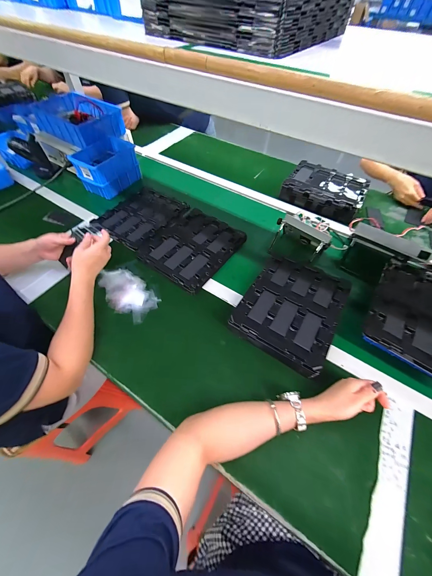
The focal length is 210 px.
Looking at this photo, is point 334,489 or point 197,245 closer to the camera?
point 334,489

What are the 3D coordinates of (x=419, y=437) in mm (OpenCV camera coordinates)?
(390, 287, 412)

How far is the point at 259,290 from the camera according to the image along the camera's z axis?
550 millimetres

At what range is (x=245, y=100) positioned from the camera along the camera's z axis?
0.854 feet

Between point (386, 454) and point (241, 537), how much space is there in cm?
32.8

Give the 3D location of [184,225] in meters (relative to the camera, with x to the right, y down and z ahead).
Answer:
(-0.103, -0.205, 0.704)

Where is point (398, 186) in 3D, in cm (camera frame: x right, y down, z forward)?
(67.7, -37.7, 79.7)

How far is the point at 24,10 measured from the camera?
0.459 metres

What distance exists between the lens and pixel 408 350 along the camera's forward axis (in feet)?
1.452

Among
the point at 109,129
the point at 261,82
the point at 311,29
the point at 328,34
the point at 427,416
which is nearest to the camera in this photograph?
the point at 261,82

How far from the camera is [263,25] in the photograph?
24.0 cm

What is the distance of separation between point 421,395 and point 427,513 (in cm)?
19.4

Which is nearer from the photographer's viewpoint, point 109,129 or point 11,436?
point 11,436

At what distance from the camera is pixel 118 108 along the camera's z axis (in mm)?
802

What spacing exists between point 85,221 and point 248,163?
718 millimetres

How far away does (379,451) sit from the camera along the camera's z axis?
0.401 metres

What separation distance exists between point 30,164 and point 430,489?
1.464 metres

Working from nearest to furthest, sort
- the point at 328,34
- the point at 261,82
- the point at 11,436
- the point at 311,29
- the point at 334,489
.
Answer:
1. the point at 261,82
2. the point at 311,29
3. the point at 328,34
4. the point at 334,489
5. the point at 11,436

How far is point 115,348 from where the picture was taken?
505 millimetres

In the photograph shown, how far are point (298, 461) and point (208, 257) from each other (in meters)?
0.503

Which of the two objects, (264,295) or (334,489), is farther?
(264,295)

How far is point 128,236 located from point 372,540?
0.837 m

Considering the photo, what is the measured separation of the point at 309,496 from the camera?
0.372 meters
